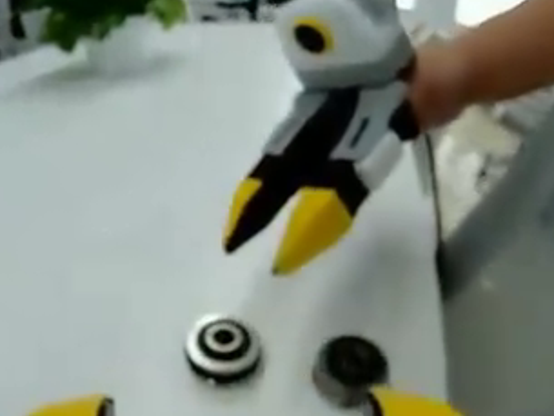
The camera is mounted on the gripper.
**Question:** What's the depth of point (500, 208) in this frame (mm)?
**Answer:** 284 mm

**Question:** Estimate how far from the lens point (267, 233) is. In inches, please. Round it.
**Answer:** 13 in

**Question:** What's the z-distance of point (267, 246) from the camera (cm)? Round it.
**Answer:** 31 cm

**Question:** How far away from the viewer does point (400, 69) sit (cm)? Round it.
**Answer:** 23 cm

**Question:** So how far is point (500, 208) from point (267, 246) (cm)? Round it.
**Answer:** 20 cm

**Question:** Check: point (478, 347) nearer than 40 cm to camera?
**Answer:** yep

